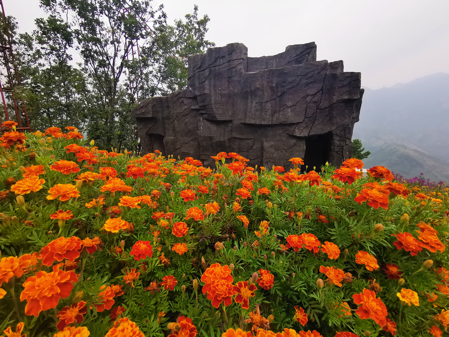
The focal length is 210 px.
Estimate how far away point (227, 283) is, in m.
0.20
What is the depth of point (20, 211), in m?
0.25
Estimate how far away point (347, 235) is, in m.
0.26
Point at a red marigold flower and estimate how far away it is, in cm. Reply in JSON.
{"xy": [47, 290], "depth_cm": 18.6}
